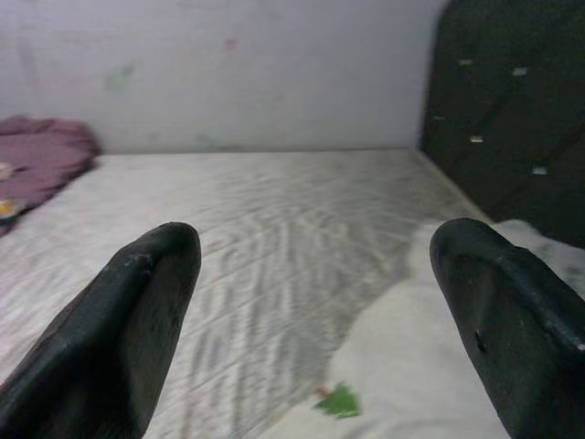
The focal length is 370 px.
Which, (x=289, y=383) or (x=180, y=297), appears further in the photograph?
(x=289, y=383)

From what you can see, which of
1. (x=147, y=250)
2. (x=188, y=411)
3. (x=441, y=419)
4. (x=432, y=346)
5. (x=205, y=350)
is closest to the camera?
(x=147, y=250)

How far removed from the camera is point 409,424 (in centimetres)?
33.1

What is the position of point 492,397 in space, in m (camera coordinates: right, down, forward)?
(0.041, 0.037, 0.077)

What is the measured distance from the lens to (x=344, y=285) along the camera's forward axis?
0.721 m

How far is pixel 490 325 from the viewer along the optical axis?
0.074 m

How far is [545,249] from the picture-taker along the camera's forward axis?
521 millimetres

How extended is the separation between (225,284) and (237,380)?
223 millimetres

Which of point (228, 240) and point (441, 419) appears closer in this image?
point (441, 419)

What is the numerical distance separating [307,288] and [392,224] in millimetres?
319

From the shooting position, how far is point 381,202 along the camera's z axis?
1.017 metres

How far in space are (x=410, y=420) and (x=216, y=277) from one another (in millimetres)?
495

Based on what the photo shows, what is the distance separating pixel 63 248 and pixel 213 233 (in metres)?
0.341

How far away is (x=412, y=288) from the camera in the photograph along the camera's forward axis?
0.481 metres

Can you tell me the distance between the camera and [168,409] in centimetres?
50.0

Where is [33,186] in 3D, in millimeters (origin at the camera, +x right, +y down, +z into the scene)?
(-771, -95, 1101)

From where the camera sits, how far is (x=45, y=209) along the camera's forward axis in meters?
1.027
